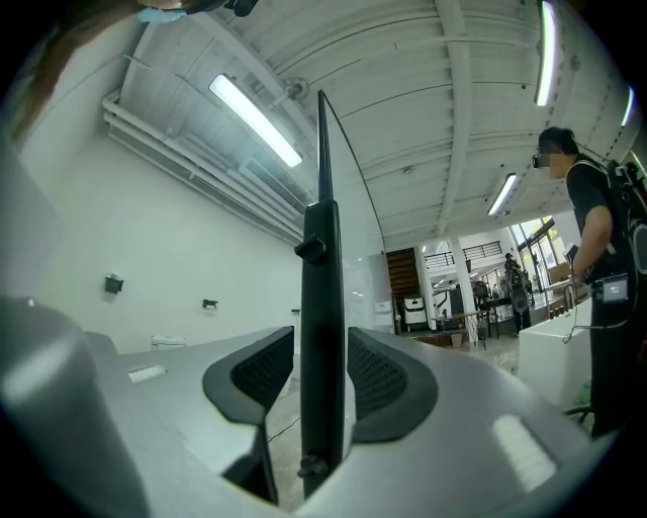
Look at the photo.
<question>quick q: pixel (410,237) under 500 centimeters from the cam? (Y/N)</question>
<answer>Y</answer>
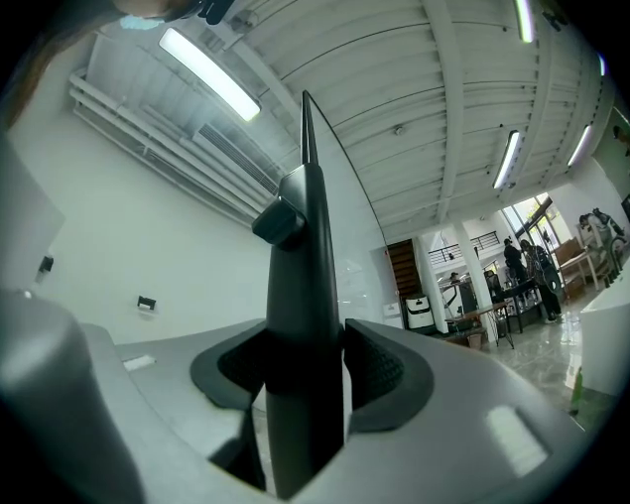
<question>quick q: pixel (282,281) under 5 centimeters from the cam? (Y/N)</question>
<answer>N</answer>
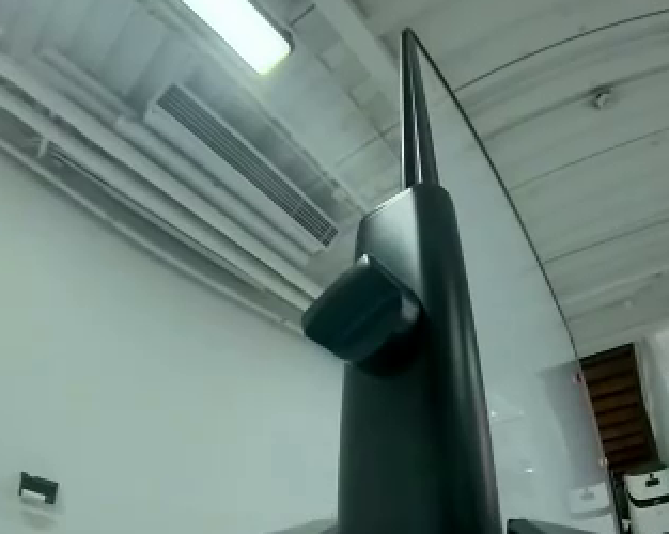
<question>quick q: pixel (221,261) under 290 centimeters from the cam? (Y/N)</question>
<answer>Y</answer>
